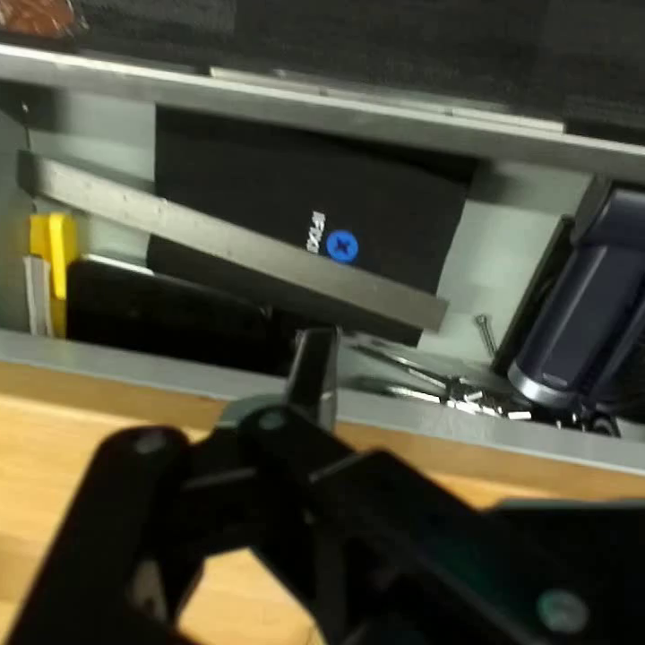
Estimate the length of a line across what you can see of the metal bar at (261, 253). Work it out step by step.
Physical size: about 30.9 cm
Edges: (25, 169), (443, 318)
Size in pixels = sqrt((443 - 25)^2 + (318 - 169)^2) = 444 px
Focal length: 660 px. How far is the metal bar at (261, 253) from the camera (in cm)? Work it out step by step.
Depth = focal length * physical size / size in pixels = 660 * 30.9 / 444 = 45.9 cm
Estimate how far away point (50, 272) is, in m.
0.487
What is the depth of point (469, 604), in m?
0.072
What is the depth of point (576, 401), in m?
0.463
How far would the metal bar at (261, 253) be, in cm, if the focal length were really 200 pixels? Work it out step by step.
Depth = focal length * physical size / size in pixels = 200 * 30.9 / 444 = 13.9 cm
